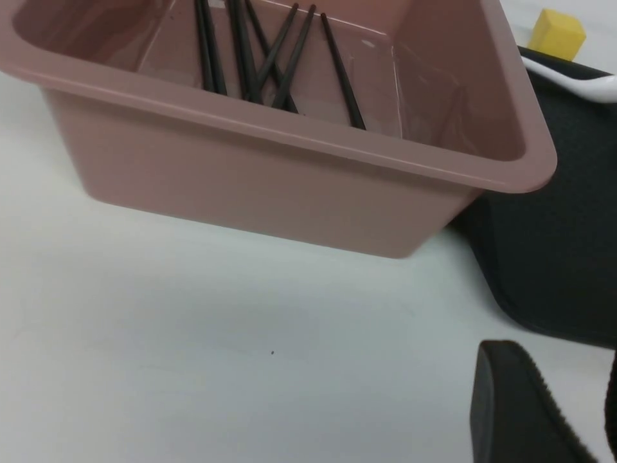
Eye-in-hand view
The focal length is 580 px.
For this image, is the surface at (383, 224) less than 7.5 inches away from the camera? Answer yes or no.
No.
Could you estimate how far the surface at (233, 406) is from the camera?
Roughly 8.7 inches from the viewpoint.
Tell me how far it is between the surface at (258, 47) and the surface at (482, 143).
Best guess: 7.2 inches.
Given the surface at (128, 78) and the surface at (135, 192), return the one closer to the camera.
The surface at (128, 78) is in front.
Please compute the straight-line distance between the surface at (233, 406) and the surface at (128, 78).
About 4.8 inches, straight-line.
